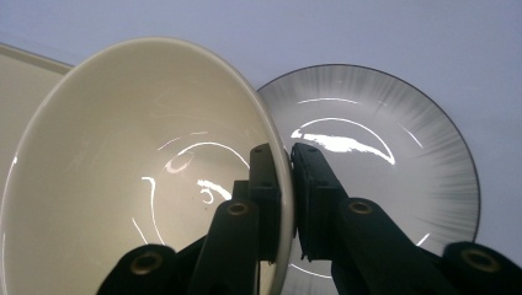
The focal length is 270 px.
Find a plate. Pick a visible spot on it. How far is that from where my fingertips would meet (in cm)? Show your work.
Where the fingertips would meet: at (281, 162), depth ~ 11.2 cm
Plate: at (346, 108), depth ~ 22.3 cm
Forward = object depth - fingertip depth = 22.3 - 11.2 = 11.1 cm
Right of the fingertips ~ 6.3 cm
Down from the fingertips ~ -3.9 cm
Distance = sqrt(forward**2 + right**2 + down**2) = sqrt(11.1**2 + 6.3**2 + (-3.9)**2) = 13.3 cm
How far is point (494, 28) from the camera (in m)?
0.228
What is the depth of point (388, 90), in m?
0.212
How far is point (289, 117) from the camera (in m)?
0.231
